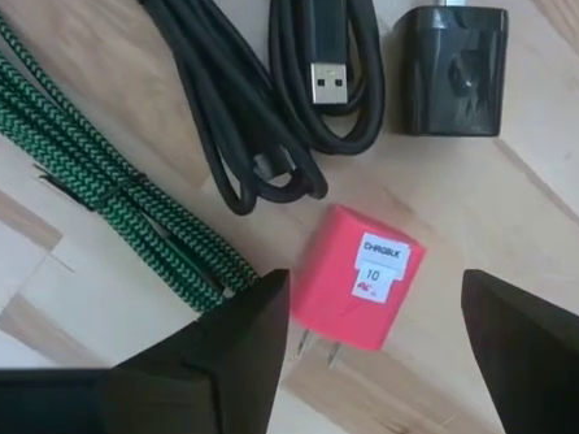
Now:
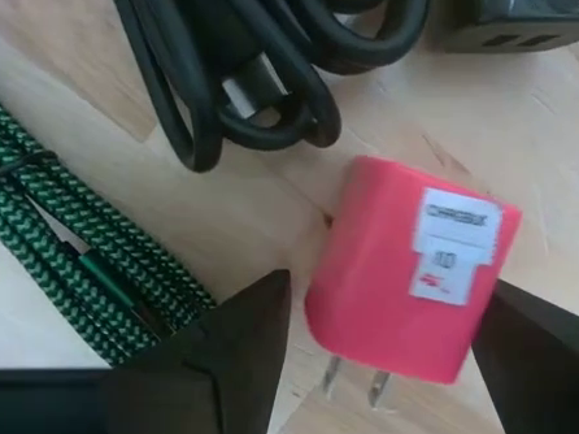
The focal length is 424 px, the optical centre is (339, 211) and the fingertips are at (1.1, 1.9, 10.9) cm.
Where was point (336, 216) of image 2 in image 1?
[315, 240]
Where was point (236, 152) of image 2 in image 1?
[264, 204]
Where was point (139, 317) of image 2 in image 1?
[205, 277]
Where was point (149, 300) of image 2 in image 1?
[213, 271]
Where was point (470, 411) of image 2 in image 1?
[399, 365]
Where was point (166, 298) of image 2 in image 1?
[225, 269]
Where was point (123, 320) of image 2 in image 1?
[196, 278]
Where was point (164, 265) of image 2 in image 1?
[222, 248]
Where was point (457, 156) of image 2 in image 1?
[406, 201]
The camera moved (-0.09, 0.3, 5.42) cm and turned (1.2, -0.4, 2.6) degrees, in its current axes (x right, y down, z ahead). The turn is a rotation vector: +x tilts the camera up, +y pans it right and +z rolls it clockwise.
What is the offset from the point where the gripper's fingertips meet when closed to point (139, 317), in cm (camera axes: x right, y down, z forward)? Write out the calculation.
In image 1: (205, 277)
Lens distortion: small
With the camera's turn undone = (205, 277) rotated by (-1.2, 0.4, -2.6) degrees = (211, 292)
Shift in x = 211 - 139 = 72 px
Pixels from centre = 211 - 339 = -128 px
Depth = (focal length * move right - pixels from centre * move ahead) / shift = (424 * (-0.09) - (-128) * 5.42) / 72 = (-38.16 - (-693.76)) / 72 = 655.6 / 72 = 9.1 cm
Right of the camera = (x - centre x) * depth / focal length = (139 - 339) * 9.1 / 424 = -4.3 cm
Down from the camera = (y - centre y) * depth / focal length = (317 - 211) * 9.1 / 424 = 2.3 cm
Offset = (right, down, depth) - fingertips = (-4.3, 2.3, 9.1) - (1.1, 1.9, 10.9) = (-5.4, 0.4, -1.8) cm
Between the fingers? no
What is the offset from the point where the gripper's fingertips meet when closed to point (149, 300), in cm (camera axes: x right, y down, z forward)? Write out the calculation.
In image 1: (213, 271)
Lens distortion: small
With the camera's turn undone = (213, 271) rotated by (-1.2, 0.4, -2.6) degrees = (219, 286)
Shift in x = 219 - 149 = 70 px
Pixels from centre = 219 - 339 = -120 px
Depth = (focal length * move right - pixels from centre * move ahead) / shift = (424 * (-0.09) - (-120) * 5.42) / 70 = (-38.16 - (-650.4)) / 70 = 612.24 / 70 = 8.7 cm
Right of the camera = (x - centre x) * depth / focal length = (149 - 339) * 8.7 / 424 = -3.9 cm
Down from the camera = (y - centre y) * depth / focal length = (300 - 211) * 8.7 / 424 = 1.8 cm
Offset = (right, down, depth) - fingertips = (-3.9, 1.8, 8.7) - (1.1, 1.9, 10.9) = (-5.0, -0.1, -2.2) cm
Between the fingers? maybe
